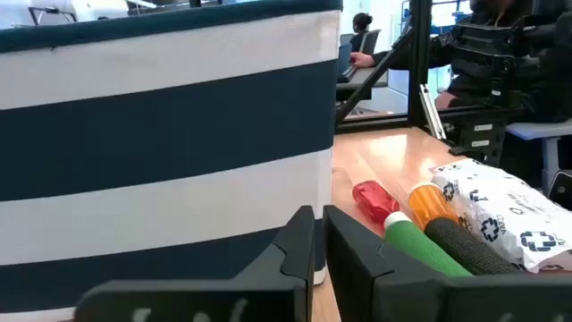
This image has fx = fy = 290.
Checking: how far is the spot at pixel 520,109 from my camera right now?
[A] 50 inches
[B] 29 inches
Answer:
[B] 29 inches
does the camera sit more than 10 inches from the spot at pixel 265,150
[A] Yes
[B] No
Answer:
[B] No
What's the depth to the spot at pixel 186,55?
[A] 11 inches
[B] 7 inches
Answer:
[B] 7 inches
distance camera the spot at pixel 449,158
[A] 22 inches
[B] 13 inches
Answer:
[A] 22 inches
How far from the camera would you say the spot at pixel 325,188 is?
[A] 3 inches
[B] 2 inches
[C] 5 inches
[D] 9 inches
Answer:
[D] 9 inches
If you stretched a string from the spot at pixel 186,55 straight to the spot at pixel 265,150, how long would it be?
[A] 6 inches
[B] 2 inches
[C] 10 inches
[D] 3 inches
Answer:
[D] 3 inches
How far back from the lens is the spot at pixel 524,268?
[A] 15 inches
[B] 10 inches
Answer:
[B] 10 inches
